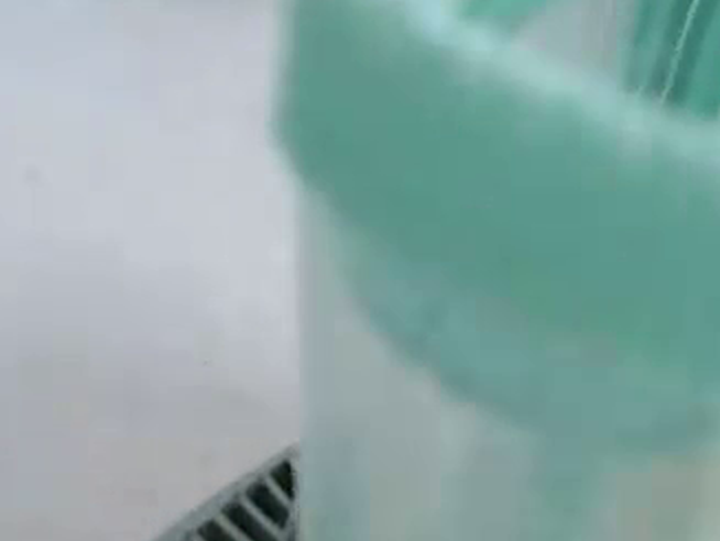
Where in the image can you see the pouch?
[582, 286]

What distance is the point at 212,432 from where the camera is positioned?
0.273 metres

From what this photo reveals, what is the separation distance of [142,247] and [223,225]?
0.027 metres

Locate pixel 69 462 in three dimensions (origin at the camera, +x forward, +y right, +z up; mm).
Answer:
(265, -76, -50)

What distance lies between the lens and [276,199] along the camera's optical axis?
33.8 cm

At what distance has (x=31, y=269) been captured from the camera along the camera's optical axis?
1.023 ft

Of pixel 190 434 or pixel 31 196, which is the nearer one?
pixel 190 434

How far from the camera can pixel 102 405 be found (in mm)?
278

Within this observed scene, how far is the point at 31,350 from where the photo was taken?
0.290 meters

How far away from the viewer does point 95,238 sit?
0.322 metres

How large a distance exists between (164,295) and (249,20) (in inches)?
5.94

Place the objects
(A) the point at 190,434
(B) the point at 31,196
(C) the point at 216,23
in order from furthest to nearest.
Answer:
(C) the point at 216,23 > (B) the point at 31,196 > (A) the point at 190,434

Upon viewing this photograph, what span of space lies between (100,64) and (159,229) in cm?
9.3

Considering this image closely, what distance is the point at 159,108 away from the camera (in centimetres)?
36.8

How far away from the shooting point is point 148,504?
0.257 meters

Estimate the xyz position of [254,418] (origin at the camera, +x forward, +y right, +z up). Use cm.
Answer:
(27.6, -2.9, -4.1)

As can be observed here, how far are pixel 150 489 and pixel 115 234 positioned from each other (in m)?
0.096
